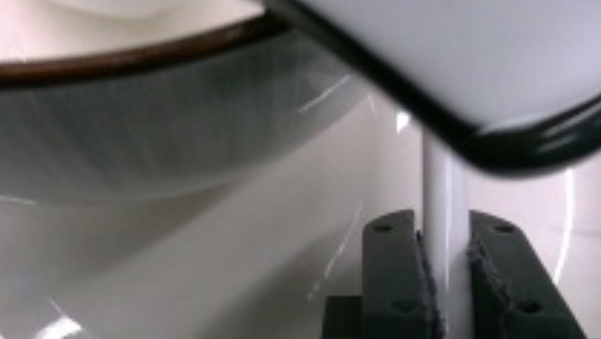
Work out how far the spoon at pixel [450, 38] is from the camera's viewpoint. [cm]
4.1 centimetres.

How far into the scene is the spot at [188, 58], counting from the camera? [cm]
5.8 centimetres.

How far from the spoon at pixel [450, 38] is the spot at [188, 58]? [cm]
2.6 centimetres.

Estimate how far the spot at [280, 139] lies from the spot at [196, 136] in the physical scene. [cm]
1.4 centimetres.

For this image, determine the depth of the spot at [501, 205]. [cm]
12.8 centimetres.

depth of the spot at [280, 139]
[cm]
8.2 centimetres.

